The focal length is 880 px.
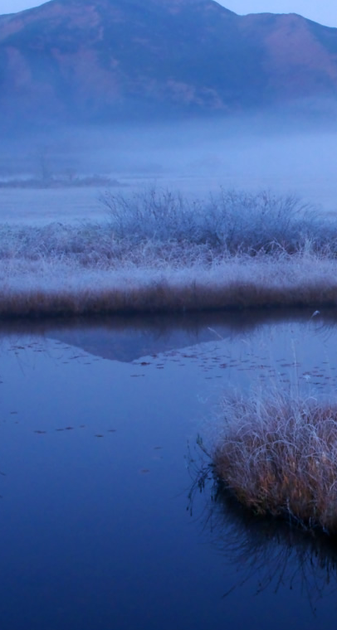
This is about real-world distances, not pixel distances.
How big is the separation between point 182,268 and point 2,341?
5.71m

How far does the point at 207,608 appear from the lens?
5298 mm

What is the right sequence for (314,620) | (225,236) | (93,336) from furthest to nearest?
(225,236) → (93,336) → (314,620)

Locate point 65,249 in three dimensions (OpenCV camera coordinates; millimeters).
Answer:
(-2755, -1732, 23572)

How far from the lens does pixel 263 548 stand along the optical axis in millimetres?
6196

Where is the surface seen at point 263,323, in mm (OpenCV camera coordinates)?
(1551, 146, 14501)

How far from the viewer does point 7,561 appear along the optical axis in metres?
6.02

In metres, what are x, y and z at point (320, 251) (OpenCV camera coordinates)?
(3.58, -1.49, 21.04)

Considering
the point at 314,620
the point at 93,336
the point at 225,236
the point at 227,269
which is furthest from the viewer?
the point at 225,236

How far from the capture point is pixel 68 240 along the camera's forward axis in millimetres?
24466

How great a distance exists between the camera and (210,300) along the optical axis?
15742 mm

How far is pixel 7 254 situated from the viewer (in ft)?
75.9

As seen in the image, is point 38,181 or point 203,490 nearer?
point 203,490

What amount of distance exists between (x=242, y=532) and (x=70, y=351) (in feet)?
22.8

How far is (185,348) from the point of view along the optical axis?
507 inches

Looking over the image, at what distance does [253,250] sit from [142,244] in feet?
9.07

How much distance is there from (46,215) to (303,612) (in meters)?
35.4

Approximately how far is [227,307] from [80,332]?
2.90m

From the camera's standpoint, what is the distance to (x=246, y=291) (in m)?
16.0

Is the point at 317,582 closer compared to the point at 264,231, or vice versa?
the point at 317,582

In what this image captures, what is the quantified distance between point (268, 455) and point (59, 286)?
9.71m

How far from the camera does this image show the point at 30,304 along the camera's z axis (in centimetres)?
1555

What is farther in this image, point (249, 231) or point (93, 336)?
point (249, 231)
